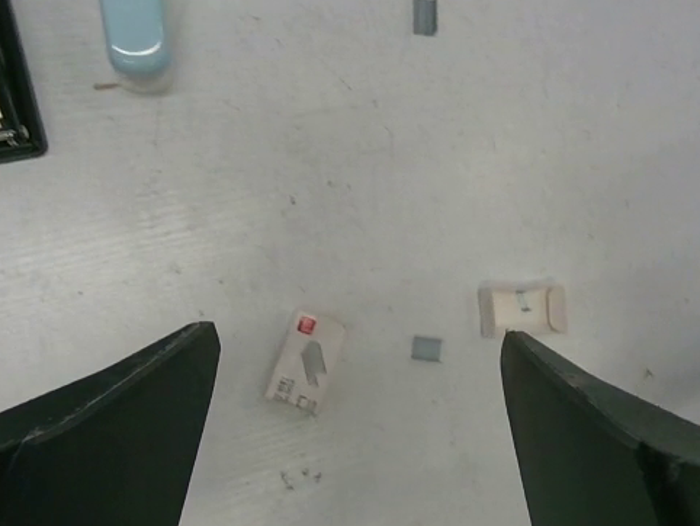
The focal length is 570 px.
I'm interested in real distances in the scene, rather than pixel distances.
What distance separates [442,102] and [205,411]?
26.4 centimetres

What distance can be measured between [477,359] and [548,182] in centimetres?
12.4

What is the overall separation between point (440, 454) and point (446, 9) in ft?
0.892

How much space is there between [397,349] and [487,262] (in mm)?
78

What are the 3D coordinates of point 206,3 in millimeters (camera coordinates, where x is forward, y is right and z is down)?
(320, -79, -143)

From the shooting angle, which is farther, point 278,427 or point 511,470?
point 511,470

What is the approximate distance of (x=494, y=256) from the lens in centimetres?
35.1

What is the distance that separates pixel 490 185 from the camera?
0.354 m

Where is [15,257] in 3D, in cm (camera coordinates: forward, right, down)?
(28.7, -16.5, -0.2)

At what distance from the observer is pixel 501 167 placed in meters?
0.356

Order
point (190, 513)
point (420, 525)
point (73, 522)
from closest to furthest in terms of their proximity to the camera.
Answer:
1. point (73, 522)
2. point (190, 513)
3. point (420, 525)

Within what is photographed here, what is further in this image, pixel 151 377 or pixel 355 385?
pixel 355 385

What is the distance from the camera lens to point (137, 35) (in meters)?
0.272

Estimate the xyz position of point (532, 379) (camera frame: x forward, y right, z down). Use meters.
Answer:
(0.117, 0.038, 0.024)

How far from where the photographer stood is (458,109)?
0.352 m

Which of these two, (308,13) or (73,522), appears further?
(308,13)

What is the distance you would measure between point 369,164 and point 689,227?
23.5 cm

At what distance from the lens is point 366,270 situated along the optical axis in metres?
0.330

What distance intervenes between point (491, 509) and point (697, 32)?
0.365m

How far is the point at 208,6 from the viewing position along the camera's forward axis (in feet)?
1.048

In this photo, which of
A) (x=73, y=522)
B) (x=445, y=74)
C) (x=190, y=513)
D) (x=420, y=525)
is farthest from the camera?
(x=445, y=74)

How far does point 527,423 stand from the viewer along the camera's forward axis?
0.119 metres

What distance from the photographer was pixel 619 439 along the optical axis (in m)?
0.075
